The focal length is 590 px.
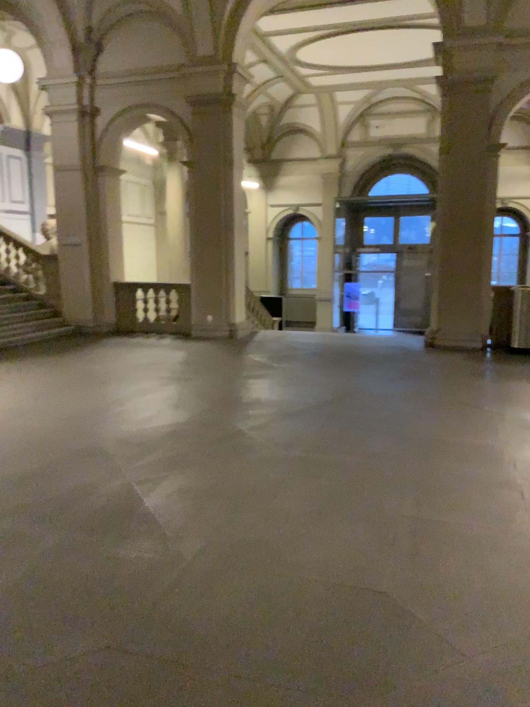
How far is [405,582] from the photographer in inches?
111

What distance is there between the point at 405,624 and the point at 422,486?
1.55 meters

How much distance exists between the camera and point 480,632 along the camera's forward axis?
244 centimetres

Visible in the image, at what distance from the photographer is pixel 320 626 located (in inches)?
97.8

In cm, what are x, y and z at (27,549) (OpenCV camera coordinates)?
(-126, 108, 313)

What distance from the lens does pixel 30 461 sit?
4410 mm

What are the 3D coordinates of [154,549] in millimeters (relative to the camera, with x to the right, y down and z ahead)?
(-579, 1080, 3123)

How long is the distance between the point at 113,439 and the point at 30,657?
106 inches

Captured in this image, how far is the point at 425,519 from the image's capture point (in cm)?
347

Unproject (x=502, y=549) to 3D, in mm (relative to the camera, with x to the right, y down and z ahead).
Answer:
(1259, 1075, 3111)

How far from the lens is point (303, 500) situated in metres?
3.76

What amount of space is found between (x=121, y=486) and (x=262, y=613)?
1700mm

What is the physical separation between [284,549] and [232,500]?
28.1 inches

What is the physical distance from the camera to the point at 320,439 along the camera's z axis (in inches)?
195

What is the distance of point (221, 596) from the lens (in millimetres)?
2701

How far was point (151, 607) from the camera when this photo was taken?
2.62 metres
